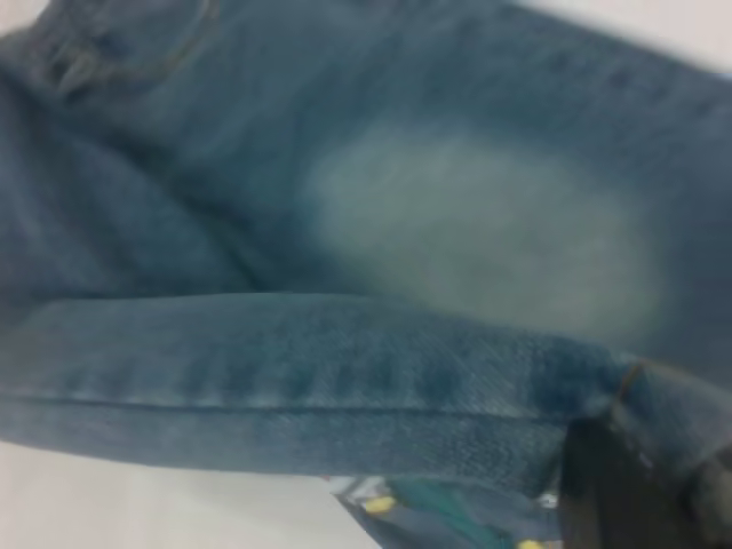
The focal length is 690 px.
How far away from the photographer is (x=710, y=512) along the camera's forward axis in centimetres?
10.7

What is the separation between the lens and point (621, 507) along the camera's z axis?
0.093 meters

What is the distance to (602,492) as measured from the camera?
0.318ft

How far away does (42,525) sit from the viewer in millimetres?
349

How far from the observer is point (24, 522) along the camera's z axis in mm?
354

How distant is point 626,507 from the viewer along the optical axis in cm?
9.3

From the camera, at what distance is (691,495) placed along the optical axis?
11.2 centimetres

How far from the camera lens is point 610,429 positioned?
0.117 meters

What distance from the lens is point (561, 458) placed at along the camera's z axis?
0.408 feet
